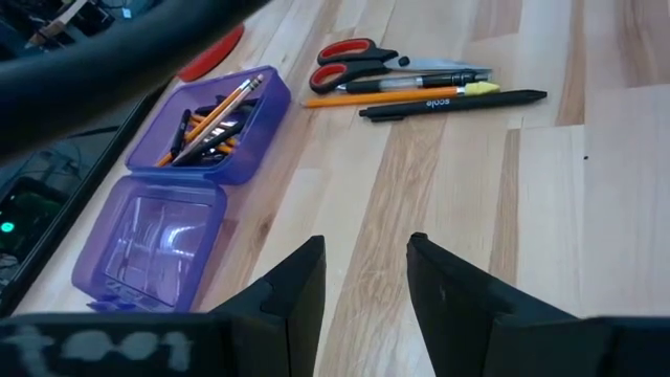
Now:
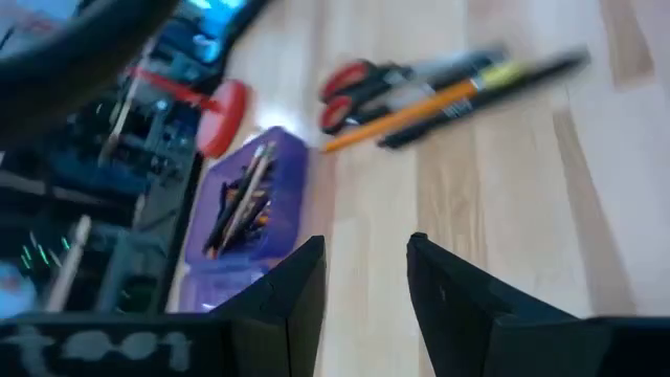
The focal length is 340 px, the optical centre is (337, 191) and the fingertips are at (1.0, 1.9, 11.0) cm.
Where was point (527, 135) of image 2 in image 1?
[483, 140]
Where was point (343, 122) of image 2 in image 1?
[334, 86]
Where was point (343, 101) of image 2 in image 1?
[340, 68]
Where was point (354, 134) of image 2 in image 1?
[340, 99]
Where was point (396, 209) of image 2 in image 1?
[361, 170]
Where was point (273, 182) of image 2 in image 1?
[248, 118]
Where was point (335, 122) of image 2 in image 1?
[326, 83]
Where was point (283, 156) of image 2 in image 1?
[268, 97]
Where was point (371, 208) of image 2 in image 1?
[336, 164]
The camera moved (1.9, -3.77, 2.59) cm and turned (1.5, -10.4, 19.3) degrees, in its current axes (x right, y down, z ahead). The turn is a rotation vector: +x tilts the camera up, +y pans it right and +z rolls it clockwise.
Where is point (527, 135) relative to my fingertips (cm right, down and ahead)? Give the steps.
Match in image 1: (483, 140)
Lens distortion: small
Corrected for the turn = (483, 140) rotated by (-1.5, 10.4, -19.3) degrees = (534, 84)
Parallax in y = 84 - 135 = -51 px
Pixels from centre = 84 - 191 = -107 px
Depth = (focal length * move down - pixels from centre * move ahead) / parallax = (340 * (-3.77) - (-107) * 2.59) / (-51) = (-1281.8 - (-277.13)) / (-51) = -1004.67 / (-51) = 19.7 cm
Right of the camera ~ 11.2 cm
Down from the camera ~ -3.3 cm
Offset = (right, down, depth) - fingertips = (11.2, -3.3, 19.7) - (1.0, 1.9, 11.0) = (10.2, -5.2, 8.7) cm
If I closed now, would that point be between the fingertips? no
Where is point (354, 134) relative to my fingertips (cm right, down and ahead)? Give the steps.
Match in image 1: (340, 99)
Lens distortion: small
Corrected for the turn = (340, 99) rotated by (-1.5, 10.4, -19.3) degrees = (372, 101)
Parallax in y = 101 - 134 = -33 px
Pixels from centre = 101 - 191 = -90 px
Depth = (focal length * move down - pixels from centre * move ahead) / parallax = (340 * (-3.77) - (-90) * 2.59) / (-33) = (-1281.8 - (-233.1)) / (-33) = -1048.7 / (-33) = 31.8 cm
Right of the camera = (x - centre x) * depth / focal length = (354 - 337) * 31.8 / 340 = 1.6 cm
Down from the camera = (y - centre y) * depth / focal length = (134 - 191) * 31.8 / 340 = -5.3 cm
Offset = (right, down, depth) - fingertips = (1.6, -5.3, 31.8) - (1.0, 1.9, 11.0) = (0.6, -7.2, 20.8) cm
If I closed now, would that point be between the fingertips? no
